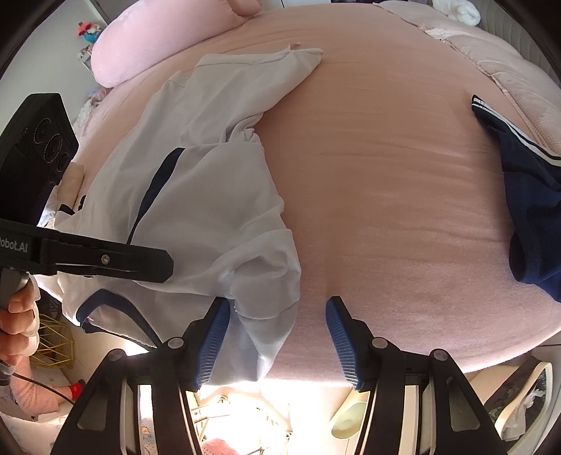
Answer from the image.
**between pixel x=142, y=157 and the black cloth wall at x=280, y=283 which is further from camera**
black cloth wall not visible

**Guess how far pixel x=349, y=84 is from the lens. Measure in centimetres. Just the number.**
22.1

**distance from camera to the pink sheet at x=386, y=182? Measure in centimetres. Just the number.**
14.8

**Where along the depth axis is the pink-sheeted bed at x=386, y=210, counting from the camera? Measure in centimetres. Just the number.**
13.8

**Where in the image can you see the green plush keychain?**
can't see any green plush keychain

